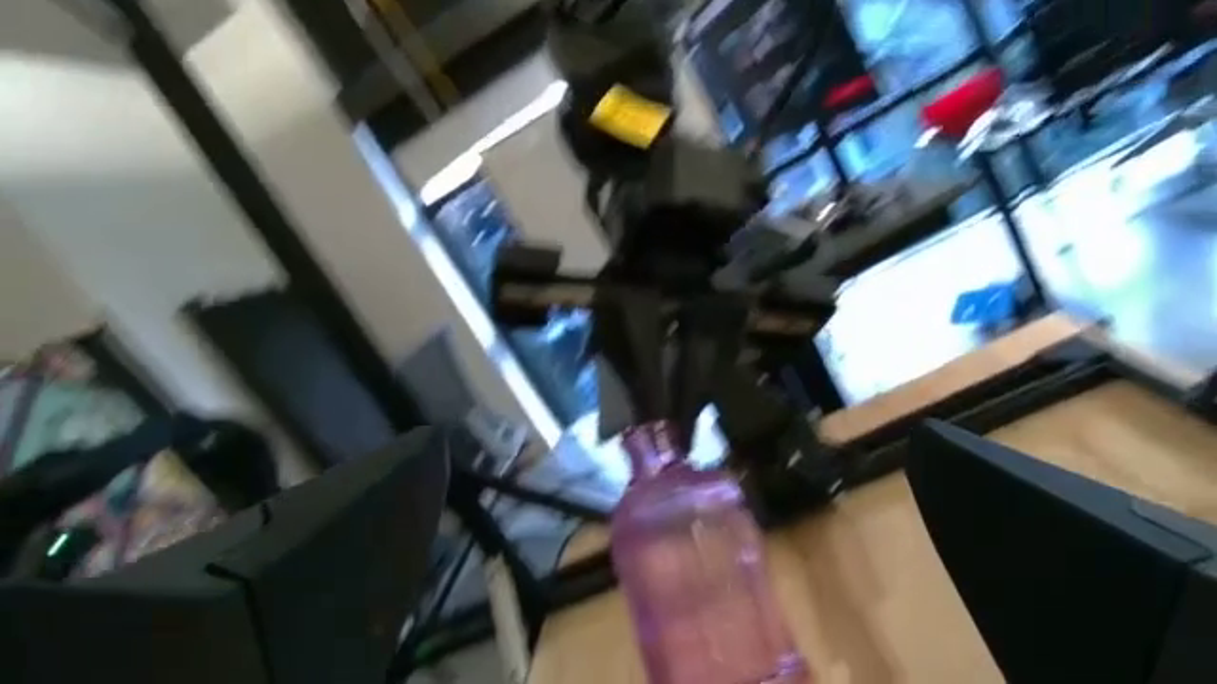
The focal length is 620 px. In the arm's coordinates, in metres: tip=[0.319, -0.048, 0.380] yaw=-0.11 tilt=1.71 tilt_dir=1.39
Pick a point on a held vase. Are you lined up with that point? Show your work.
Held vase: at (695, 551)
Spot straight below the gripper: below the image
Offset right in the image ≈ -0.025 m
Offset up in the image ≈ 0.113 m
Image right, in the arm's axes = (cos(yaw), sin(yaw)) = (cos(-0.11), sin(-0.11)) = (0.994, -0.110)
Image up, in the arm's axes = (-sin(yaw), cos(yaw)) = (0.110, 0.994)
Move = offset right × image right + offset up × image up = -0.025 × (0.994, -0.110) + 0.113 × (0.110, 0.994) = (-0.012, 0.115) m
New position = tip + move = (0.319, -0.048) + (-0.012, 0.115) = (0.307, 0.067) m
Length of the move = √((-0.012)² + 0.115²) = 0.116 m
Lined up (within 0.02 m)? 0.116 ≥ 0.02, so no
